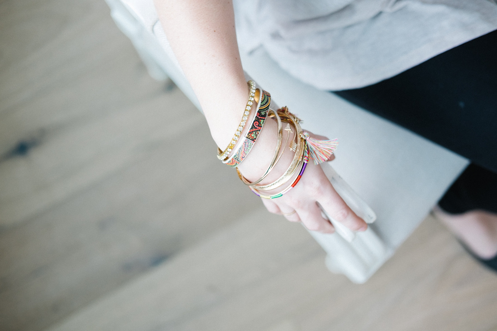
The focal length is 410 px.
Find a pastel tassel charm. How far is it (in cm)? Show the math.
Position in the image: (319, 148)
Endpoints: (302, 137), (331, 154)
Apparent size = sqrt((331 - 302)^2 + (154 - 137)^2) = 34 px
Physical size ≈ 2.8 cm
Depth = focal length * physical size / apparent size = 410 * 2.8 / 34 = 33.8 cm
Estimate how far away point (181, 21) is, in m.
0.321
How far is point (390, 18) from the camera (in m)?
0.380
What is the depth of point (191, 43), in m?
0.324
